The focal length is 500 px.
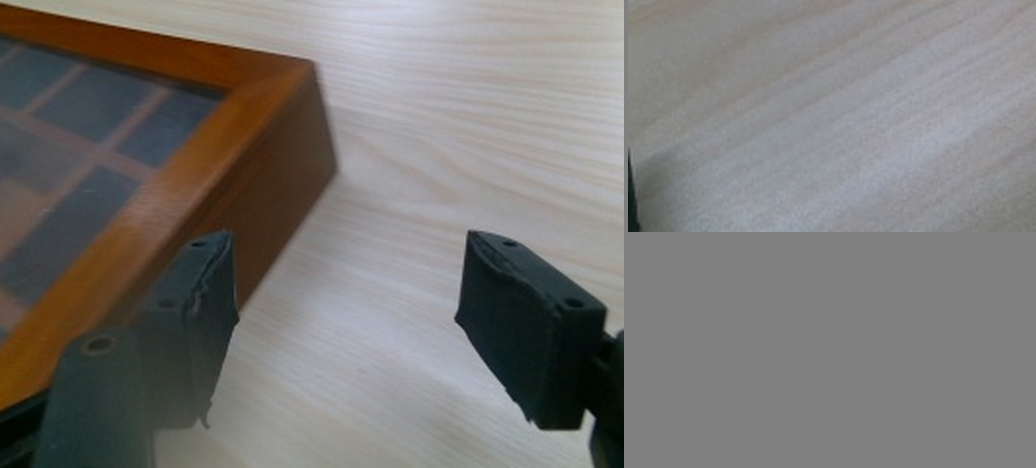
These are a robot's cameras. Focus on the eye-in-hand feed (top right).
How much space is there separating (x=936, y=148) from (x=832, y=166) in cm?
2.3

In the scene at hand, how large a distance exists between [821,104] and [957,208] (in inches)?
1.44

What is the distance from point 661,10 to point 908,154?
7.1cm

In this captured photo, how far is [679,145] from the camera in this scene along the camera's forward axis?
0.354 feet

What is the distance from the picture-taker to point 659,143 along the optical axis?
108 mm

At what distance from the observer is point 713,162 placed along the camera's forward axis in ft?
0.350

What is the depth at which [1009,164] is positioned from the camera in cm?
10.8

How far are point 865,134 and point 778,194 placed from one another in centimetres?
2.3

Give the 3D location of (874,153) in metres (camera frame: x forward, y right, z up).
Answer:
(0.109, 0.009, -0.008)

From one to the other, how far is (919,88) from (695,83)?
0.171 feet

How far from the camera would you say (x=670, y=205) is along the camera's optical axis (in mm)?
103

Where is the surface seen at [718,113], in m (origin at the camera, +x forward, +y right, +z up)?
(0.112, -0.026, 0.001)

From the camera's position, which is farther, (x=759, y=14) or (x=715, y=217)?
(x=759, y=14)

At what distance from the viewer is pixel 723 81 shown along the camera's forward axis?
115 mm

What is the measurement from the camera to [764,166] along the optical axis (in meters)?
0.107

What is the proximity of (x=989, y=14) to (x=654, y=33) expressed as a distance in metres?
0.083

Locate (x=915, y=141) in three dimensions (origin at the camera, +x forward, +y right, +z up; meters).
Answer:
(0.110, 0.018, -0.005)

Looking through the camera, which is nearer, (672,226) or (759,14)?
(672,226)

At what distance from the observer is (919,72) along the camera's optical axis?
11.7cm

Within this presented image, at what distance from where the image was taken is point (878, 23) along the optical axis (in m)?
0.122
